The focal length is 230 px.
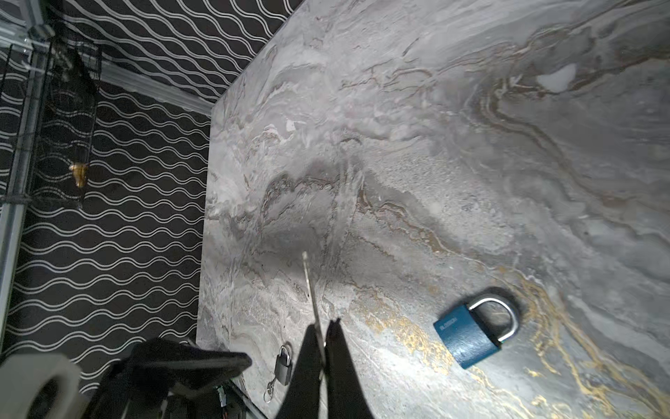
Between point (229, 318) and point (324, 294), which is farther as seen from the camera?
point (229, 318)

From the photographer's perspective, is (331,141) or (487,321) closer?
(487,321)

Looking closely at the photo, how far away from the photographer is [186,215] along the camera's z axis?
2.543 feet

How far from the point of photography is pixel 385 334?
0.259 meters

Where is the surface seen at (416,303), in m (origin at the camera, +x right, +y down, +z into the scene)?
(0.095, 0.096, 0.238)

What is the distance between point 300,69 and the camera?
0.430m

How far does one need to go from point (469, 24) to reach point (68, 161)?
2.891 feet

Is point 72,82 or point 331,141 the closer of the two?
point 331,141

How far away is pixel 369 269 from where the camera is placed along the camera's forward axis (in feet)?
0.925

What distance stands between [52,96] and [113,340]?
0.604 metres

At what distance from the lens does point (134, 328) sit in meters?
0.654

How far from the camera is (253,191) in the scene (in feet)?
1.710

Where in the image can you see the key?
(310, 286)

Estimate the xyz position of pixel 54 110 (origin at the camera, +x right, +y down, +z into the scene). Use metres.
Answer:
(-0.683, -0.221, 0.592)

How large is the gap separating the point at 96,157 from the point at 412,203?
82.4 cm

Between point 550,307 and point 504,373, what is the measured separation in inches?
2.37

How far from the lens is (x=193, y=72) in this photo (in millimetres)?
697

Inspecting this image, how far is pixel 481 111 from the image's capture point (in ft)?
0.693
